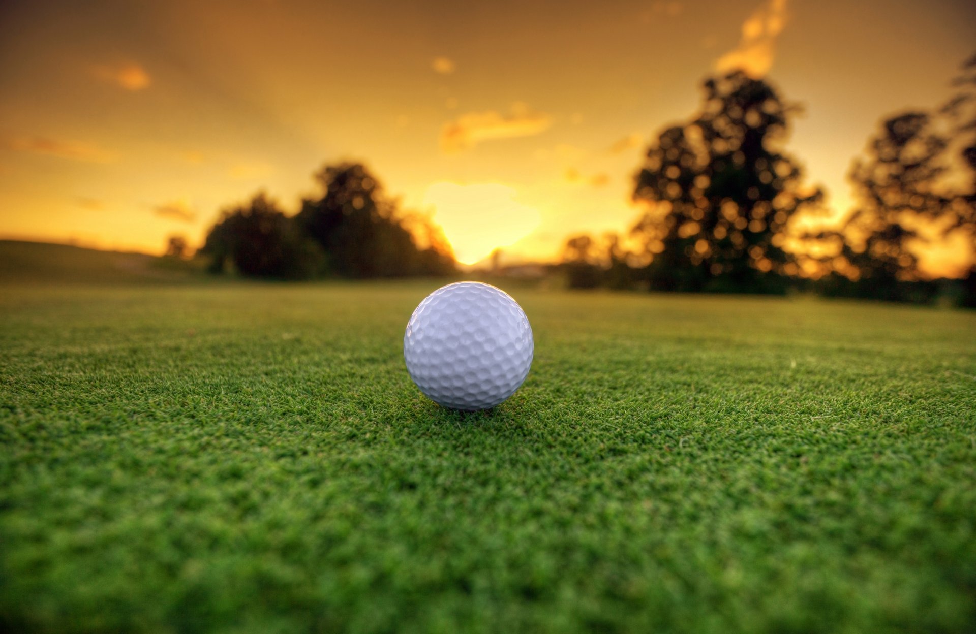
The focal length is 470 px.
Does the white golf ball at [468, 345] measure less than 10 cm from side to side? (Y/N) Y
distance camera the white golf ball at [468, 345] approximately 15.3 cm
